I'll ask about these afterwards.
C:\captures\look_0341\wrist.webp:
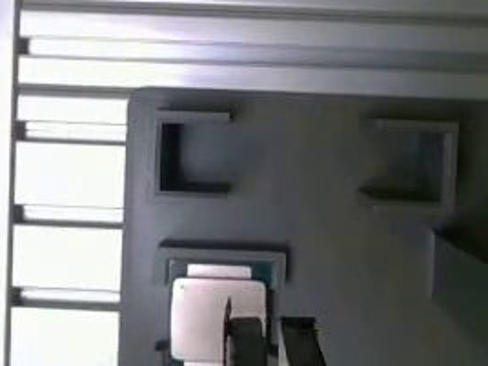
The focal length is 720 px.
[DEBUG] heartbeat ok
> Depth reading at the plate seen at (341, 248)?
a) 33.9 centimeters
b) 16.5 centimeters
a
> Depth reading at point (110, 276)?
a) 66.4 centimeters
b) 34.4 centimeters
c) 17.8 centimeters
b
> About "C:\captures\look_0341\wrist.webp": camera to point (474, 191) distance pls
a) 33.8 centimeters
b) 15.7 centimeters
a
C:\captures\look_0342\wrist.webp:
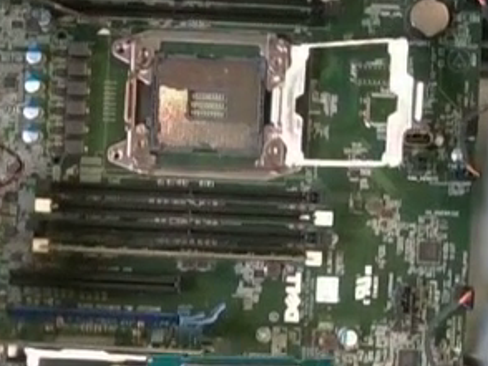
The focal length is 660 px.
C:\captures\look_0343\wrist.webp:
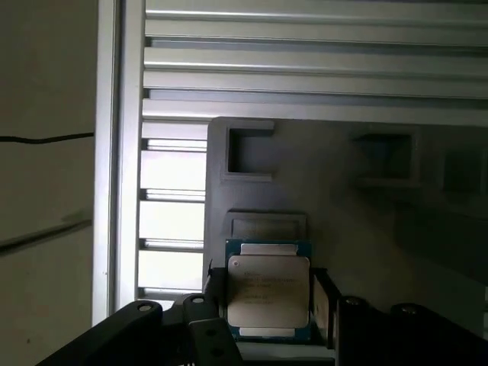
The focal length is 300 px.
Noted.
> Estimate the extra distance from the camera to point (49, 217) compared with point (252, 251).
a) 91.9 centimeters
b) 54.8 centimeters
a
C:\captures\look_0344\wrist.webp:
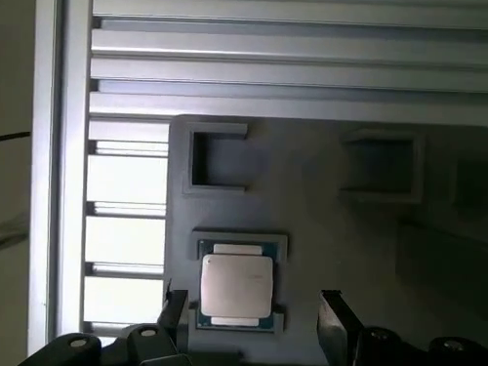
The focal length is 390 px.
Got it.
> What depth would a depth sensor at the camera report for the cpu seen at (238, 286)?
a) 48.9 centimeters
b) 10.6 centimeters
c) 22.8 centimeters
c
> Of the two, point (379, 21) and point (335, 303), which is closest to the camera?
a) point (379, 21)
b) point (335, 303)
b
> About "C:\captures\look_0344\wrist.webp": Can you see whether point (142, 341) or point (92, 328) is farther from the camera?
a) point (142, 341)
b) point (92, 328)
b
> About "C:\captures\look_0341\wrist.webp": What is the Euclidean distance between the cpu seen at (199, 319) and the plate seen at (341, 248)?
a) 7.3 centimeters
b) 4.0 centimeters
a
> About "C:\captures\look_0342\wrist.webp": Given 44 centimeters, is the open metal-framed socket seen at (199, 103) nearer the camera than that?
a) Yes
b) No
a
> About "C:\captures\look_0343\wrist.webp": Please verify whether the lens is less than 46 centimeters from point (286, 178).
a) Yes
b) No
a
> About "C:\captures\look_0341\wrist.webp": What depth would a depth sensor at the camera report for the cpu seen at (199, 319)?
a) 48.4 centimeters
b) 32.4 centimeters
b
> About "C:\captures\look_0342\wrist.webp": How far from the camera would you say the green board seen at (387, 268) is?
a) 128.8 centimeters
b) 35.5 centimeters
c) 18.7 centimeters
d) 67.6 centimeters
b
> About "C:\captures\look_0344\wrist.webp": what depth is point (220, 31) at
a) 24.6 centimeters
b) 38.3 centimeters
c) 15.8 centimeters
a
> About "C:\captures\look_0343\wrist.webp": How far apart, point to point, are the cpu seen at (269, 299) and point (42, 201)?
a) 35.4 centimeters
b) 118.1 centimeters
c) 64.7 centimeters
b
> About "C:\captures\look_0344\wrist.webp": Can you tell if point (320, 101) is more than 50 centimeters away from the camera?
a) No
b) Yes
a
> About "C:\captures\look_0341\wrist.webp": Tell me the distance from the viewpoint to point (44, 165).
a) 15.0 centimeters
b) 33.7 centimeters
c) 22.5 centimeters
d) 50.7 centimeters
b
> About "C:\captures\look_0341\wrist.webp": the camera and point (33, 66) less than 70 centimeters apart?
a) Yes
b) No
a
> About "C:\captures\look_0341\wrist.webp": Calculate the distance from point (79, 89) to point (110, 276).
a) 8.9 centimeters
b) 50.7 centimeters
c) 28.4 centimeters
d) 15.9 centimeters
a
